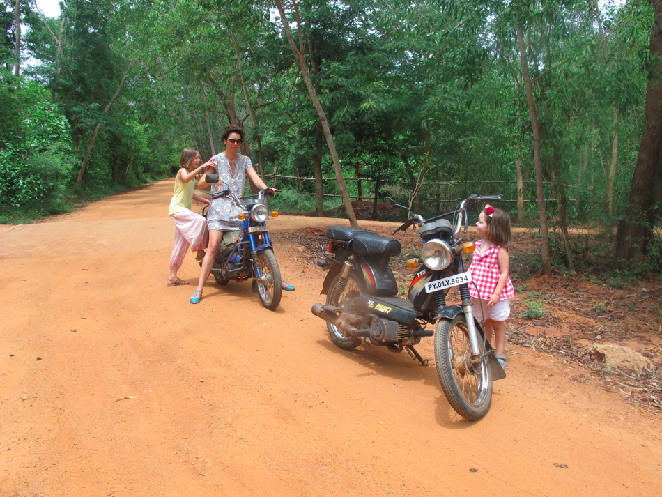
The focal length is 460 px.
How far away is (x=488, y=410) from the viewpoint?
332cm

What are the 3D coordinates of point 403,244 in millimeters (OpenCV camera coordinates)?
(1609, -93, 10273)

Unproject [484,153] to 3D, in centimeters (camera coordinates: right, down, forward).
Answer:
(483, -300, 1448)

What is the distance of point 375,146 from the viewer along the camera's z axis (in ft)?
47.7

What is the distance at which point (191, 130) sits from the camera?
32281 millimetres

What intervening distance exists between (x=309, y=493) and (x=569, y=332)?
385 cm

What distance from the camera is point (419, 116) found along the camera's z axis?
12094mm

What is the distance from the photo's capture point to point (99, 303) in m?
5.28

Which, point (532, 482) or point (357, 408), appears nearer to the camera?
point (532, 482)

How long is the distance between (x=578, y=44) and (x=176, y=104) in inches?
925

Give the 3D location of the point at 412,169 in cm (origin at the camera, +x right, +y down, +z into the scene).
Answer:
(267, -256, 1499)

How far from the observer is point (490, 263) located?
3646 millimetres

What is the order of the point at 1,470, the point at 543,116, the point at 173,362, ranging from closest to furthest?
1. the point at 1,470
2. the point at 173,362
3. the point at 543,116

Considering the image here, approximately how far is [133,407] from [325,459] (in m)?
1.42

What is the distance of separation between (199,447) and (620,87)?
686 cm

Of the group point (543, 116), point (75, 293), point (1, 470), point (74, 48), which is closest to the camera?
point (1, 470)

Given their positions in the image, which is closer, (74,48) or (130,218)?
(130,218)

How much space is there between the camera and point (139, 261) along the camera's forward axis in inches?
284

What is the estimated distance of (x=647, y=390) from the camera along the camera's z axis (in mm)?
3773

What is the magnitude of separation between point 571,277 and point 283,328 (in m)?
4.74

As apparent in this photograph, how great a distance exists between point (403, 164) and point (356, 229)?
12.3 metres

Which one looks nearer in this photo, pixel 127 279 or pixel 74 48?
pixel 127 279

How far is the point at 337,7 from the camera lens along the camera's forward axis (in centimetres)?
1159
